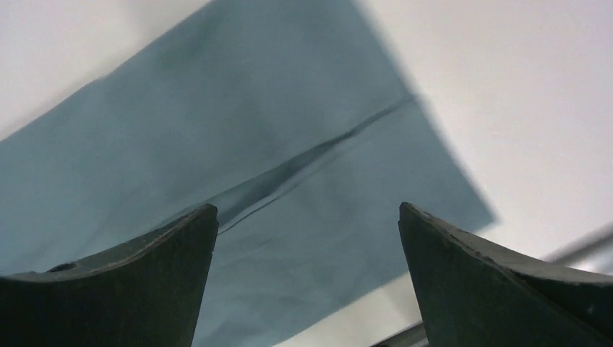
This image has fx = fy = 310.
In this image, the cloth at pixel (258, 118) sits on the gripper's left.
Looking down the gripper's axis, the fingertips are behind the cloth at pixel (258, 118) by 11 cm.
